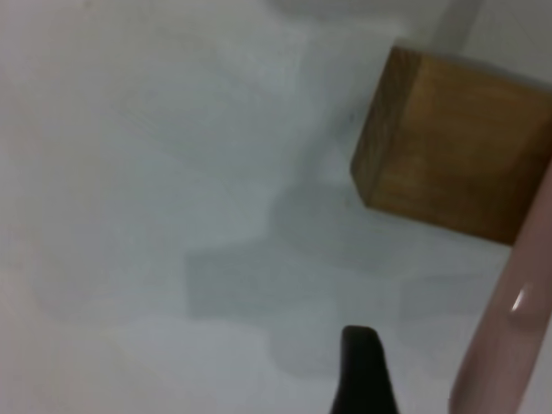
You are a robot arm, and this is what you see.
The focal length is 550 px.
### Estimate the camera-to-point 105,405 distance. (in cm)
17.4 cm

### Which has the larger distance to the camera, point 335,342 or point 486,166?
Point 335,342

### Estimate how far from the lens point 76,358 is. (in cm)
16.9 cm

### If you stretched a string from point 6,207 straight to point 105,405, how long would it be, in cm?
6.8 cm

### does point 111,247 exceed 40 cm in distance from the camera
No

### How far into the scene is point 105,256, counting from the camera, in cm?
15.8 cm

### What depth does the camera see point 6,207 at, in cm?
15.3 cm

